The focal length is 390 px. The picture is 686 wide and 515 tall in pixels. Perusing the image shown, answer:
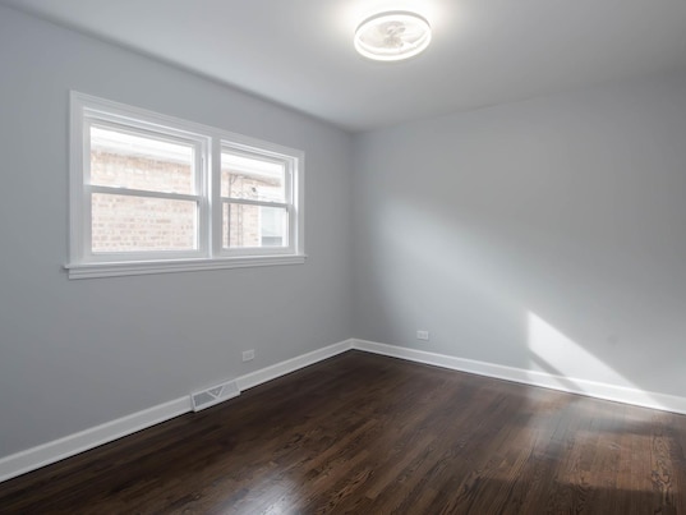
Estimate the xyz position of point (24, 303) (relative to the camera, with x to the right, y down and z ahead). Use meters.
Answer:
(-1.83, 0.27, 2.36)

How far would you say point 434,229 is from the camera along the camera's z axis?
4073mm

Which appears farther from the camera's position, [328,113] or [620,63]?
[328,113]

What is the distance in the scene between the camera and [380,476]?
217 centimetres

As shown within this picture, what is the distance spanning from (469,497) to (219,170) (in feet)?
9.63

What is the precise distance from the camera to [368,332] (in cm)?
467

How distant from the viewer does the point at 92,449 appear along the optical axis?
2.57 meters

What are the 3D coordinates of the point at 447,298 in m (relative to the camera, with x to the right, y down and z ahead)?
(1.10, 0.43, 4.00)

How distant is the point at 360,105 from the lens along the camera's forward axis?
3.72 meters

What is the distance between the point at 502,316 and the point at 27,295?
361 centimetres

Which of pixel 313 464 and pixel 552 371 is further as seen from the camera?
pixel 552 371

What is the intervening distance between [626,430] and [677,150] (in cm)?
209

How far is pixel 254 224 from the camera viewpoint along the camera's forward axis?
3.77 metres

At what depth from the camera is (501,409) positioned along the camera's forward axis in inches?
117

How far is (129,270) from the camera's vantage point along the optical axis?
9.09ft

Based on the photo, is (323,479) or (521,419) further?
(521,419)

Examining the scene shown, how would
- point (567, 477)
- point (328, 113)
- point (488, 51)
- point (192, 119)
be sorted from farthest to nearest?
point (328, 113)
point (192, 119)
point (488, 51)
point (567, 477)

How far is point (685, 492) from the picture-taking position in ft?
6.34

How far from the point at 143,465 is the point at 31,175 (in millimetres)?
1822

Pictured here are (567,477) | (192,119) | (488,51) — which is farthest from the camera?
(192,119)

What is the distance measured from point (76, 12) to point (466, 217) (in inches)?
131

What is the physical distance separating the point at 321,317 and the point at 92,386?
224cm

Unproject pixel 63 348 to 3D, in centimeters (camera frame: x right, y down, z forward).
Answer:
(-172, 56, 250)
